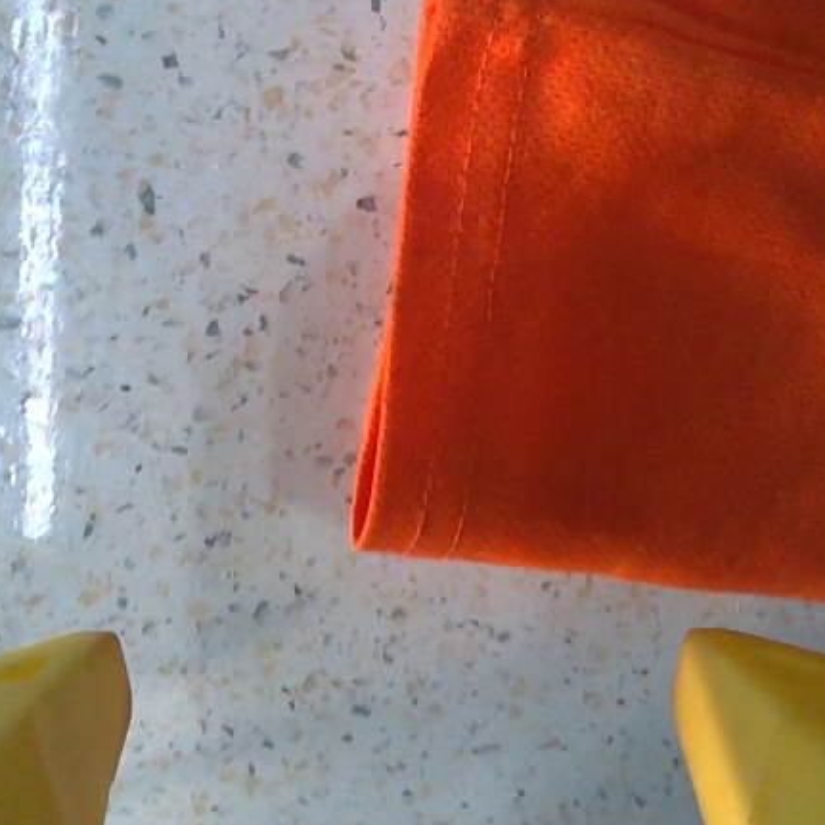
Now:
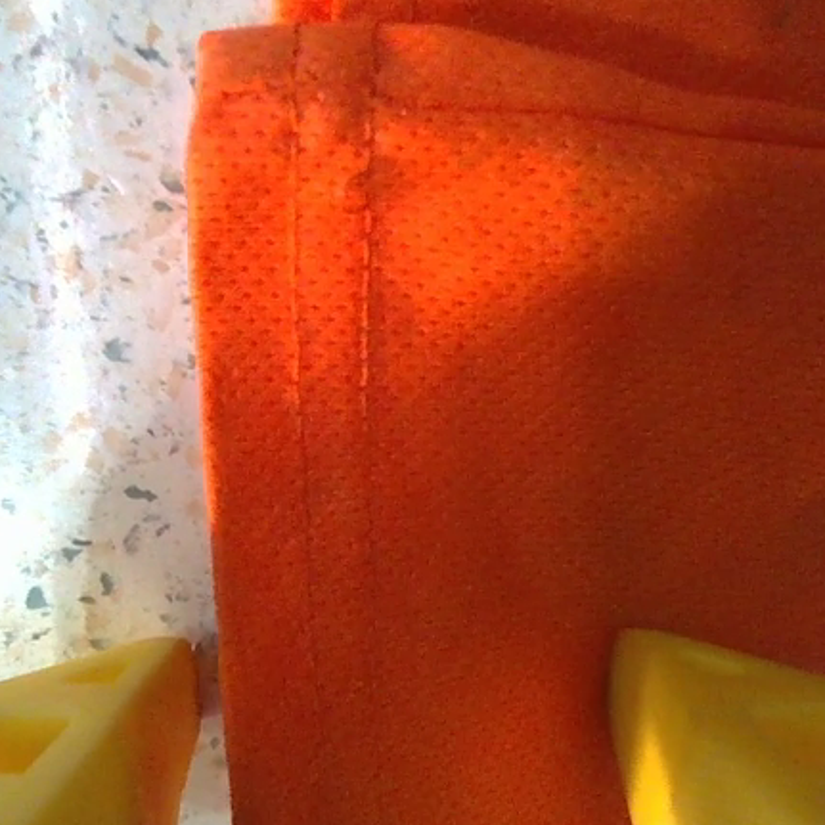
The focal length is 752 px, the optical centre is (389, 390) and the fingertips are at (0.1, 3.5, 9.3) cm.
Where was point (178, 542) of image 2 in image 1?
[316, 296]
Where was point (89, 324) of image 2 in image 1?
[280, 140]
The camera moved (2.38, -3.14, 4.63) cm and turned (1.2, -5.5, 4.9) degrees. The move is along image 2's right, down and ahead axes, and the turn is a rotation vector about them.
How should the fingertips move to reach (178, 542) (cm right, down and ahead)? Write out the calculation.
Same point in image 1: (316, 296)
Lens distortion: small
Without the rotation = (316, 296) rotated by (-1.2, 5.5, -4.9) degrees = (381, 316)
Disparity in y = 316 - 542 = -226 px
Pixels from centre = 316 - 390 = -74 px
Depth = (focal length * move down - pixels from centre * move ahead) / disparity = (752 * (-3.14) - (-74) * 4.63) / (-226) = (-2361.28 - (-342.62)) / (-226) = -2018.66 / (-226) = 8.9 cm
Right of the camera = (x - centre x) * depth / focal length = (178 - 389) * 8.9 / 752 = -2.5 cm
Down from the camera = (y - centre y) * depth / focal length = (542 - 390) * 8.9 / 752 = 1.8 cm
From the fingertips = (right, down, depth) - fingertips = (-2.5, 1.8, 8.9) - (0.1, 3.5, 9.3) = (-2.6, -1.7, -0.4) cm
Between the fingers? maybe
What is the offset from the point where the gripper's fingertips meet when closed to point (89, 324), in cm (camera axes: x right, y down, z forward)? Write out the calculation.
Same point in image 1: (280, 140)
Lens distortion: small
Without the rotation = (280, 140) rotated by (-1.2, 5.5, -4.9) degrees = (333, 167)
Disparity in x = 333 - 89 = 244 px
Pixels from centre = 333 - 389 = -56 px
Depth = (focal length * move right - pixels from centre * move ahead) / disparity = (752 * 2.38 - (-56) * 4.63) / 244 = (1789.76 - (-259.28)) / 244 = 2049.04 / 244 = 8.4 cm
Right of the camera = (x - centre x) * depth / focal length = (89 - 389) * 8.4 / 752 = -3.4 cm
Down from the camera = (y - centre y) * depth / focal length = (324 - 390) * 8.4 / 752 = -0.7 cm
From the fingertips = (right, down, depth) - fingertips = (-3.4, -0.7, 8.4) - (0.1, 3.5, 9.3) = (-3.5, -4.2, -0.9) cm
Between the fingers? no
